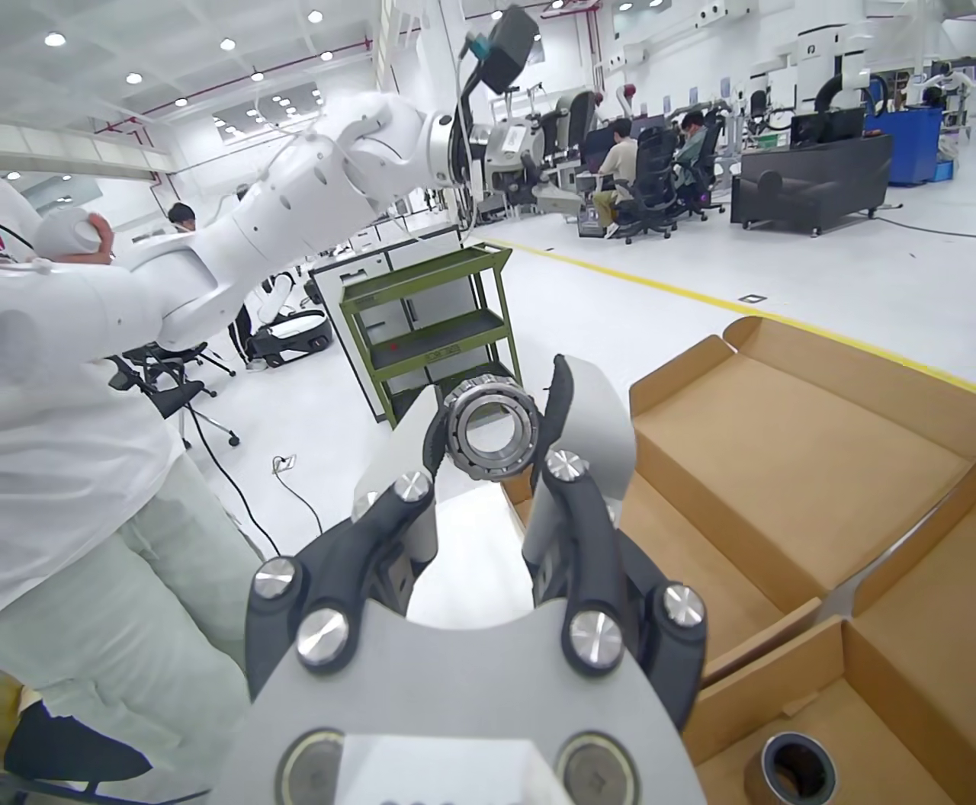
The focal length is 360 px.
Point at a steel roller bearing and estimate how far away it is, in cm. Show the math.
Position in the image: (489, 389)
Opposite edges: (489, 374), (496, 480)
Apparent span = sqrt((496 - 489)^2 + (480 - 374)^2) = 106 px
Real span ≈ 3.5 cm
Depth = focal length * real span / apparent span = 360 * 3.5 / 106 = 11.9 cm
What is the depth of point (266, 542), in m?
1.479
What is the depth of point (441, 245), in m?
1.680
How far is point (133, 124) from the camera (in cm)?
526.6
